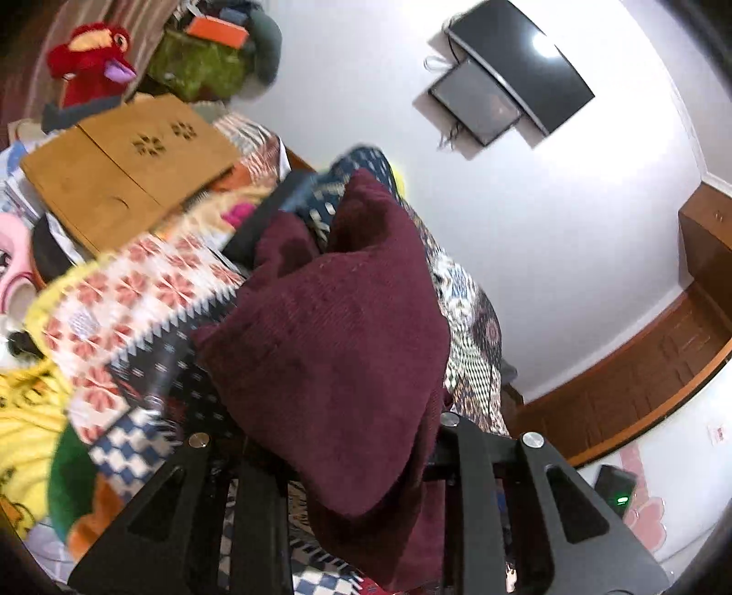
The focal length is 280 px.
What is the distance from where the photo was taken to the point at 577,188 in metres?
1.15

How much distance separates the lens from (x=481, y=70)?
90.3cm

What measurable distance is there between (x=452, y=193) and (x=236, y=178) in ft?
3.58

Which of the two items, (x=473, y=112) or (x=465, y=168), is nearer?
(x=473, y=112)

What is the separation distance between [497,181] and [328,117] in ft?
3.10

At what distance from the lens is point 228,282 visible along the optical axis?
11.19 inches

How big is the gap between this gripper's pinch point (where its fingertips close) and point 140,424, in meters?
0.18

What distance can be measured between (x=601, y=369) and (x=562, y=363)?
36.8 centimetres

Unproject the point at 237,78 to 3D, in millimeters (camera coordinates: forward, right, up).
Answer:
(1041, -684, 1165)

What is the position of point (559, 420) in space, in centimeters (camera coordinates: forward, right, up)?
(164.5, 151.0, -96.8)

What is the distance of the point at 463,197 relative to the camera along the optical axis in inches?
53.71

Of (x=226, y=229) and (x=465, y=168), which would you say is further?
(x=465, y=168)

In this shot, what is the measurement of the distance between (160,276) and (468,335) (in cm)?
72.1

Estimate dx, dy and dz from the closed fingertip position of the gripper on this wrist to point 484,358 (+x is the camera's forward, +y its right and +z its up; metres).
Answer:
(0.653, 0.358, -0.152)

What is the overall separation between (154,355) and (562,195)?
1738 millimetres

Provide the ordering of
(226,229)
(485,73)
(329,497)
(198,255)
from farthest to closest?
(485,73) → (226,229) → (198,255) → (329,497)

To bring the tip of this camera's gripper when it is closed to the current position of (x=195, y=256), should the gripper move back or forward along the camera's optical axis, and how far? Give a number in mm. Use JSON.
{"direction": "forward", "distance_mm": 144}

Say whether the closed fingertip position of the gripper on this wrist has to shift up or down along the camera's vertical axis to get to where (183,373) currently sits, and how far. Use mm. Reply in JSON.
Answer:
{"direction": "down", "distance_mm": 31}

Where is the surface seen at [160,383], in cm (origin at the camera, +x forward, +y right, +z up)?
(17.5, -16.7, -7.1)

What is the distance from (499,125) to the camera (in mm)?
1046

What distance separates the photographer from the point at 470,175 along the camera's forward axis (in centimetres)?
128.7

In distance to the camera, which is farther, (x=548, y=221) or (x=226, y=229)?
(x=548, y=221)

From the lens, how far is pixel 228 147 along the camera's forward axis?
598mm

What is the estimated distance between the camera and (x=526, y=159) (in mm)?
1158

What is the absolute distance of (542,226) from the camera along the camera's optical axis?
1.34m

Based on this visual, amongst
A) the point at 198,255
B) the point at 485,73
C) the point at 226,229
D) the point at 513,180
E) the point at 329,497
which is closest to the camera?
the point at 329,497

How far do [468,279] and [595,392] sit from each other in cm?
177.8
